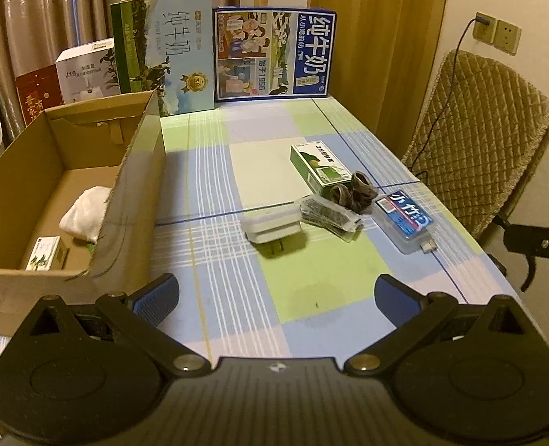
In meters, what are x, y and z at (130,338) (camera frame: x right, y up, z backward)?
(-0.038, -0.031, -0.069)

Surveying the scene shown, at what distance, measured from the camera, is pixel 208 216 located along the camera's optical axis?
1.319 ft

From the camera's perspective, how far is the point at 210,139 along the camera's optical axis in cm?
54.2

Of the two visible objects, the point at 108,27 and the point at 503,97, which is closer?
the point at 503,97

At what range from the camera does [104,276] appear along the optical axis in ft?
0.64

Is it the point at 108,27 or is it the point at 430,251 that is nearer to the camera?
the point at 430,251

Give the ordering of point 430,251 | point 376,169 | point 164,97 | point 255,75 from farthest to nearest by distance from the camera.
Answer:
point 255,75 > point 164,97 > point 376,169 > point 430,251

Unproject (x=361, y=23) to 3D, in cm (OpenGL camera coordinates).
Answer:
(24.5, 55.6, -67.9)

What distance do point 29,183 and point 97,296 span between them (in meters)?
0.31

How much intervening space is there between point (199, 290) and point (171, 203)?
0.506 feet

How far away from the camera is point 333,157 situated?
46.0 cm

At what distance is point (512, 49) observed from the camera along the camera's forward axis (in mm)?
529

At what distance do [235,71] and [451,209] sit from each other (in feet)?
2.51

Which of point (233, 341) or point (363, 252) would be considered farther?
point (363, 252)

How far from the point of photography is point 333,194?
41.3 centimetres

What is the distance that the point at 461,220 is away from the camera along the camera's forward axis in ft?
2.67

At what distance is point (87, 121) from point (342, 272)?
0.45 meters

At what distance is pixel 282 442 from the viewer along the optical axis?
41 millimetres

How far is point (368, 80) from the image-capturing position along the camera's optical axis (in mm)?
826

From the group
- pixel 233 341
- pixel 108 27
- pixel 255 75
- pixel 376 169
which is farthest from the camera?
pixel 108 27

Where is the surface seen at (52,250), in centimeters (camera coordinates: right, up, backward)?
(-27.7, -4.0, -29.9)

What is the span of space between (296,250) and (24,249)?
1.273 feet

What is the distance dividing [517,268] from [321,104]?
0.78m
